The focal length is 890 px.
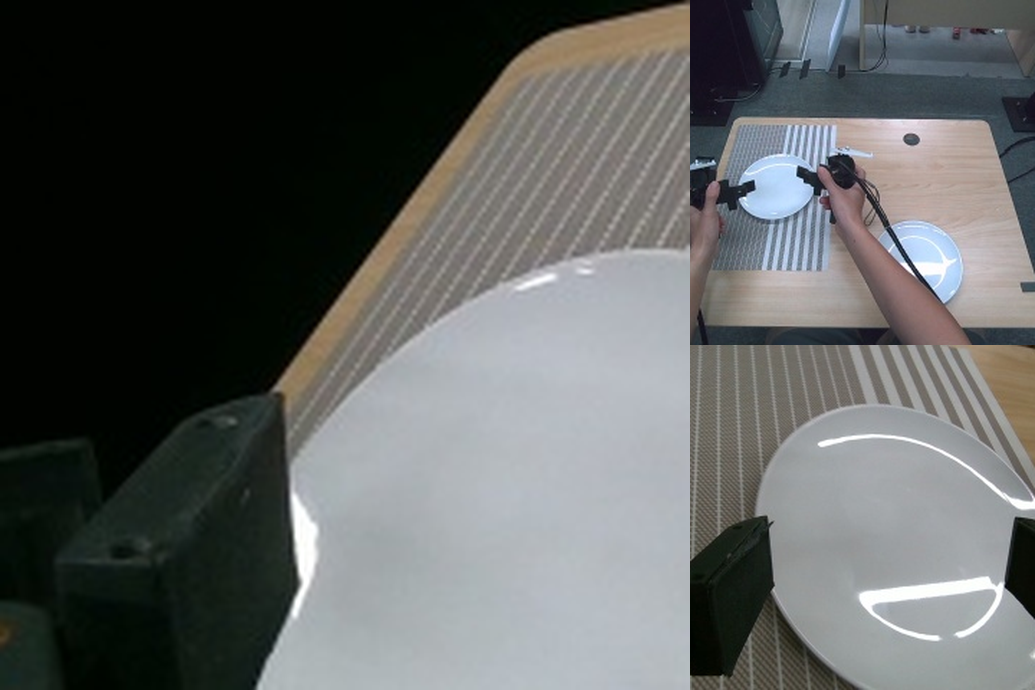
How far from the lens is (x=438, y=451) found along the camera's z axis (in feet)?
0.937

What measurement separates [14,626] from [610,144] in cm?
32.0

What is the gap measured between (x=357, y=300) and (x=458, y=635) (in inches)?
7.46

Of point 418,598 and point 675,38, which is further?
point 675,38

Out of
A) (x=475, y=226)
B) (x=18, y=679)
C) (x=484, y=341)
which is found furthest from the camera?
(x=475, y=226)

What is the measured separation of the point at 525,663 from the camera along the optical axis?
0.218 meters

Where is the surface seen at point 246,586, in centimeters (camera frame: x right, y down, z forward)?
(-0.9, 2.3, 8.5)

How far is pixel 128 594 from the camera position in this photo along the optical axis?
0.070 meters

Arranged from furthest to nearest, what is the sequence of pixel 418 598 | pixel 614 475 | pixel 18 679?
pixel 418 598 > pixel 614 475 > pixel 18 679

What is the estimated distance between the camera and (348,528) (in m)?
0.291

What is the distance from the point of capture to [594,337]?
0.269 meters

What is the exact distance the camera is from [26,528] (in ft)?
0.634

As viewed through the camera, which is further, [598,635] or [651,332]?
[651,332]

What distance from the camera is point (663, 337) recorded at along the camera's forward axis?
0.252 m

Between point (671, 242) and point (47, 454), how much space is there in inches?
7.98

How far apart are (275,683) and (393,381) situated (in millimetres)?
105

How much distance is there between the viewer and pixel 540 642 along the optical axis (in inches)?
8.60

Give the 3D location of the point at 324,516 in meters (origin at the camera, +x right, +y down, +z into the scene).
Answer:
(-0.006, 0.057, 0.297)

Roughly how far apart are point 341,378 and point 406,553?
108mm

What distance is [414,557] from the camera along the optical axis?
269mm

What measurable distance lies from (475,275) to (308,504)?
4.43 inches

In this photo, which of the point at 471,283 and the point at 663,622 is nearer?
the point at 663,622

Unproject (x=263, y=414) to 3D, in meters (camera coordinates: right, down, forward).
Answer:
(-0.008, 0.007, 0.096)
